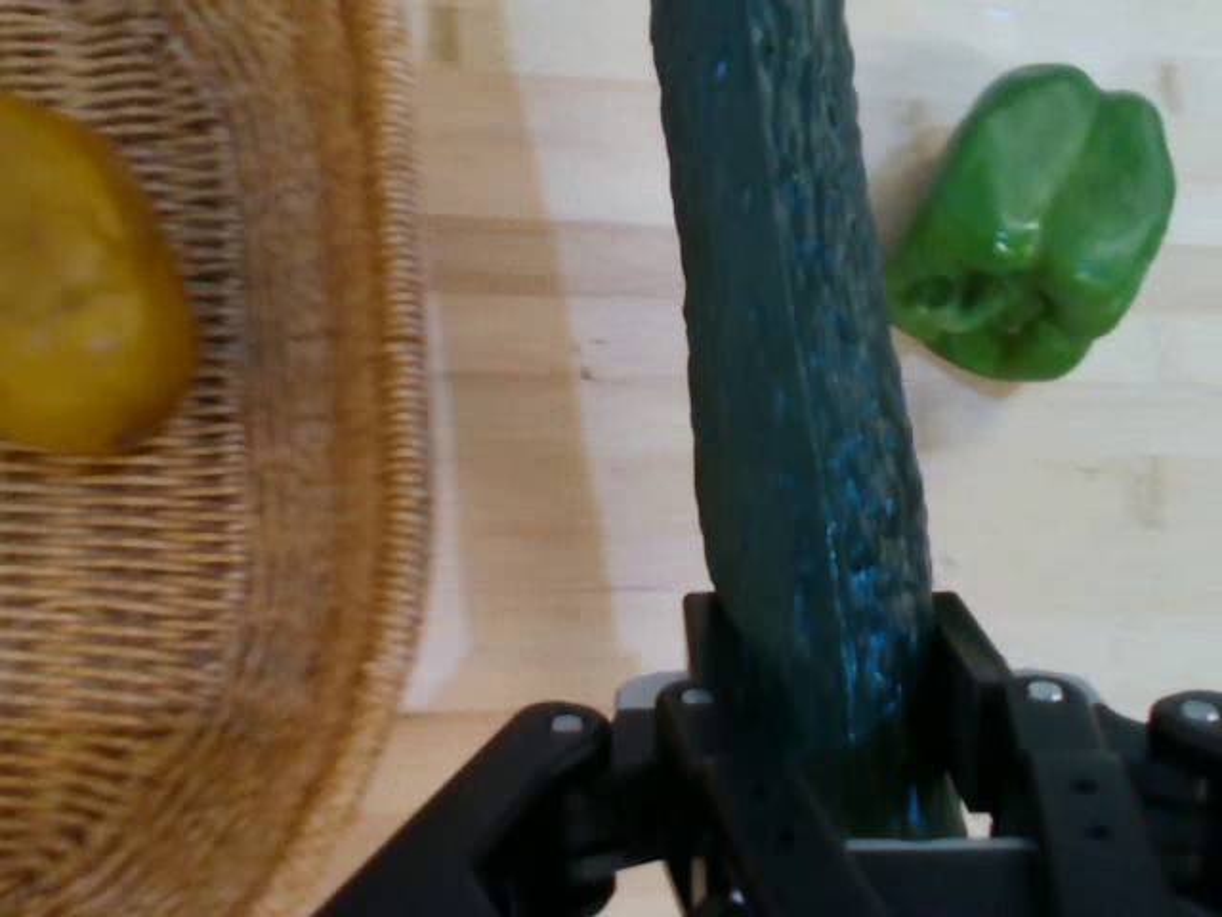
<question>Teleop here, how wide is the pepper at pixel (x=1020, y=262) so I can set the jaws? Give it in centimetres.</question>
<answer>Probably around 6.0 centimetres.</answer>
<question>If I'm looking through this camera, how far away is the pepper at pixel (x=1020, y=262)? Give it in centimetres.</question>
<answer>Around 30.7 centimetres.</answer>
